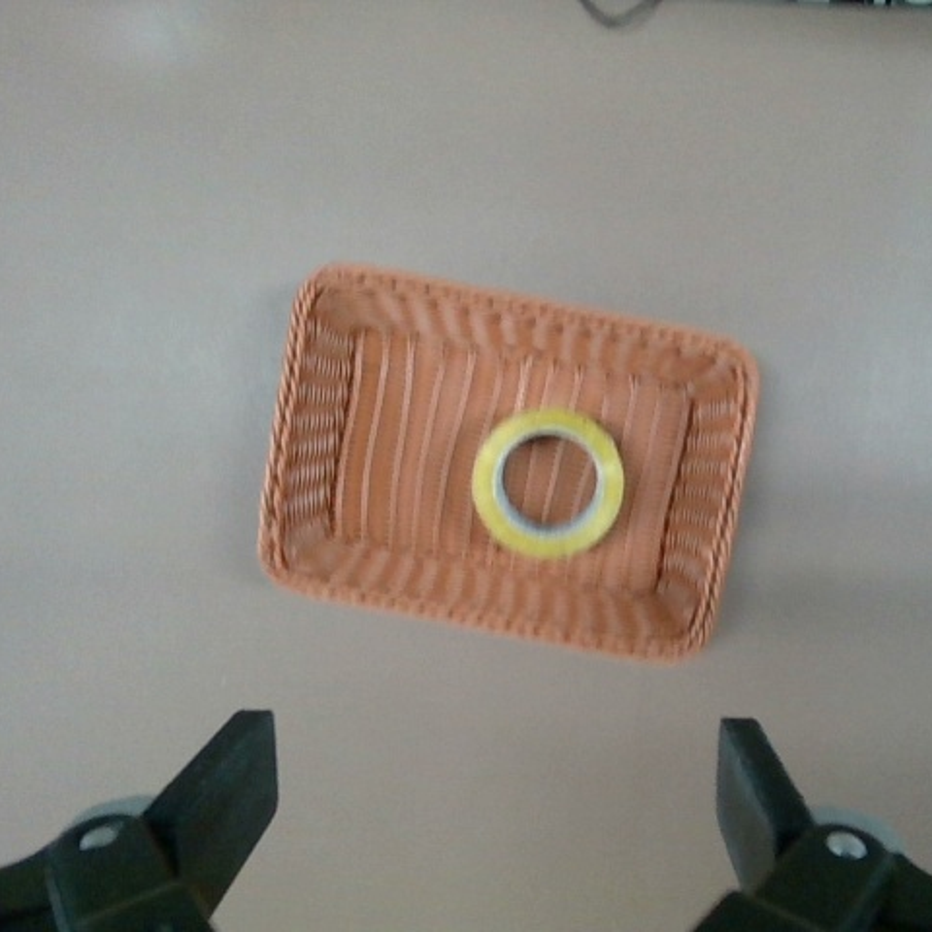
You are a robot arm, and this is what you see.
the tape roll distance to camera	589 mm
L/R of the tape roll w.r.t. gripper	right
